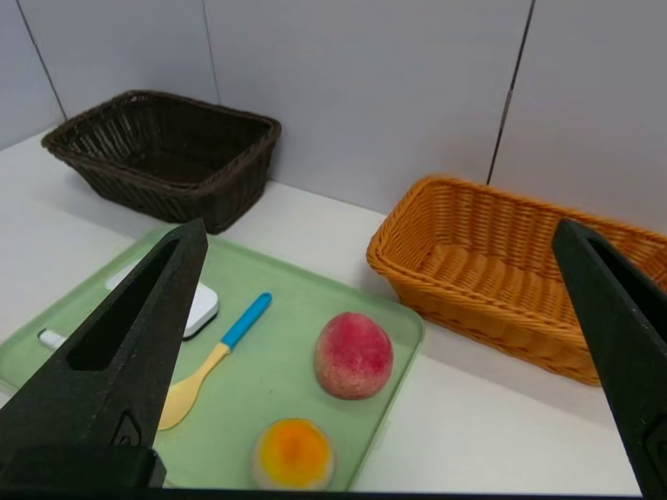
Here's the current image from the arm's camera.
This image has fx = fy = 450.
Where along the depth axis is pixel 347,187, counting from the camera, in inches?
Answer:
25.7 inches
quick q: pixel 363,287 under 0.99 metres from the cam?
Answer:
yes
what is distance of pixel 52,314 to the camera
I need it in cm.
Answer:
49.9 centimetres
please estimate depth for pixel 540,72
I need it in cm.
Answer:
44.8 centimetres
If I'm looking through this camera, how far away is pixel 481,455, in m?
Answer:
0.379 metres
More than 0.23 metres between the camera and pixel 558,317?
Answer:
yes
